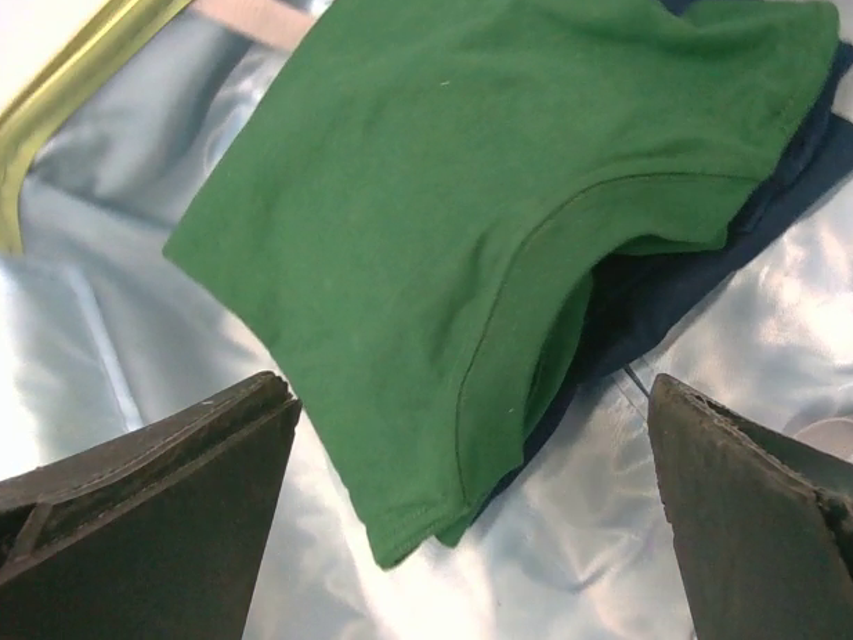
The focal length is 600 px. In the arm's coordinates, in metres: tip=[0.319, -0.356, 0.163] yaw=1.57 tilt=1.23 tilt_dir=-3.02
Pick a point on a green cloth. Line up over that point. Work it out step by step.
Green cloth: at (510, 127)
Spot straight below the gripper: (570, 443)
Error right in the image ≈ -0.005 m
Error up in the image ≈ 0.117 m
Image right, in the arm's axes = (cos(yaw), sin(yaw)) = (cos(1.57), sin(1.57)) = (0.001, 1.000)
Image up, in the arm's axes = (-sin(yaw), cos(yaw)) = (-1.000, 0.001)
Move = error right * image right + error up * image up = -0.005 * (0.001, 1.000) + 0.117 * (-1.000, 0.001) = (-0.117, -0.005) m
Goal = tip + move = (0.319, -0.356) + (-0.117, -0.005) = (0.202, -0.361) m
Distance to move = sqrt((-0.117)^2 + (-0.005)^2) = 0.117 m
Lined up to begin with (within 0.02 m)? 0.117 >= 0.02, so no
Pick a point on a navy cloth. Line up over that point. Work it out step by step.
Navy cloth: at (649, 286)
Spot straight below the gripper: (570, 443)
Error right in the image ≈ 0.040 m
Error up in the image ≈ 0.061 m
Image right, in the arm's axes = (cos(yaw), sin(yaw)) = (cos(1.57), sin(1.57)) = (0.001, 1.000)
Image up, in the arm's axes = (-sin(yaw), cos(yaw)) = (-1.000, 0.001)
Move = error right * image right + error up * image up = 0.040 * (0.001, 1.000) + 0.061 * (-1.000, 0.001) = (-0.061, 0.040) m
Goal = tip + move = (0.319, -0.356) + (-0.061, 0.040) = (0.258, -0.316) m
Distance to move = sqrt((-0.061)^2 + 0.040^2) = 0.073 m
Lined up to begin with (within 0.02 m)? 0.073 >= 0.02, so no
